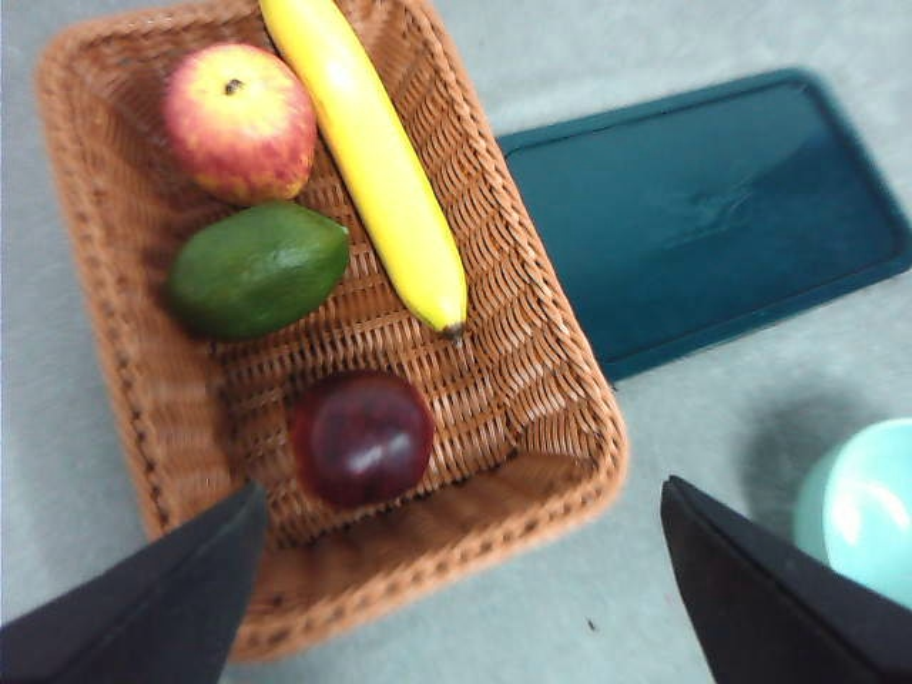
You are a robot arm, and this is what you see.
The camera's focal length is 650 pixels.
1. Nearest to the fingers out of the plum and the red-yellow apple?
plum
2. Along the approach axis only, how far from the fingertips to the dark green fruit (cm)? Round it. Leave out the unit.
17
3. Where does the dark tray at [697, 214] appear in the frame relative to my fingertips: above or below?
above
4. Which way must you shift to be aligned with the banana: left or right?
left
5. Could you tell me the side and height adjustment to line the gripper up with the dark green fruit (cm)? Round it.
left 9 and up 0
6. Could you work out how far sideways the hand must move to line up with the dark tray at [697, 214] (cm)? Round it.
right 14
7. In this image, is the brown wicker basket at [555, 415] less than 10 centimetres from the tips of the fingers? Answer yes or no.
no
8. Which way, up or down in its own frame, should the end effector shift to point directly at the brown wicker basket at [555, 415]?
down
